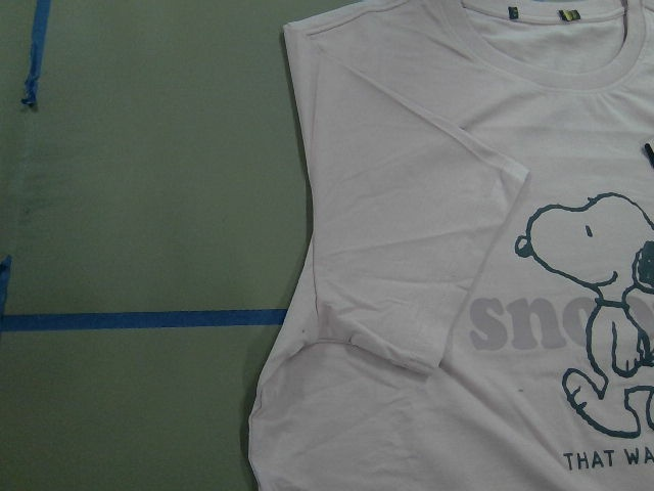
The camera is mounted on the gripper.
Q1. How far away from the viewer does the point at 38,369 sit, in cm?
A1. About 28.4 centimeters.

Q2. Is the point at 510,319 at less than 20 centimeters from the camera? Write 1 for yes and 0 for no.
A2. 0

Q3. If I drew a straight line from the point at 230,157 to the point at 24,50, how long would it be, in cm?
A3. ~16.9 centimeters

